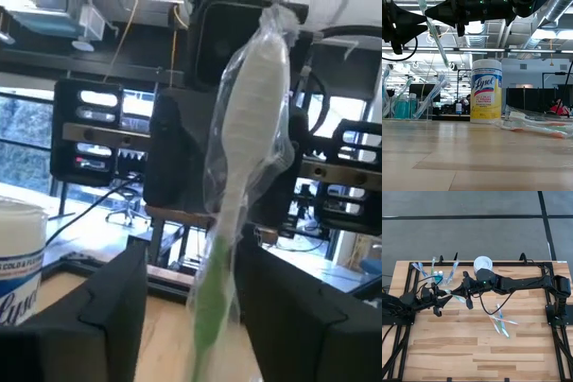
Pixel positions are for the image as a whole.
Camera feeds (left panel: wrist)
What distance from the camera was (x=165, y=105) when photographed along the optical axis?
0.161 m

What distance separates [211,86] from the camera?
190 millimetres

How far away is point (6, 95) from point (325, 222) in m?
5.677

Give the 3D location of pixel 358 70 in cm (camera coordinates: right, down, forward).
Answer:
(207.6, -149.5, 443.4)

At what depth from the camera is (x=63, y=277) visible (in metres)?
0.698

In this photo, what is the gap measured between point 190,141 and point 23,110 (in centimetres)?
547.8

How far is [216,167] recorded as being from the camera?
0.103 metres

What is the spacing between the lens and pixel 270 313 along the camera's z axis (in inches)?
3.20

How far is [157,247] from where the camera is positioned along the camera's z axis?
80.36 inches

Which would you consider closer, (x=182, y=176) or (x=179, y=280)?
(x=182, y=176)

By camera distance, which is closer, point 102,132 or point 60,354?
point 60,354

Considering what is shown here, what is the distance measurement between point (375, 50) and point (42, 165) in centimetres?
468.4

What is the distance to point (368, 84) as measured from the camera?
4425 mm

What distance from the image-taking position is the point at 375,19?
3.914 meters

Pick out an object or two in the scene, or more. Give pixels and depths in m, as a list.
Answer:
- toothbrush [238,169]: 0.101 m

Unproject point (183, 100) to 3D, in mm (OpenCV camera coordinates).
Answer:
(-4, -42, 161)

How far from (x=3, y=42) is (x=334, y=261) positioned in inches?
214.07

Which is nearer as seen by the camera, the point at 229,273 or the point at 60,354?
the point at 60,354
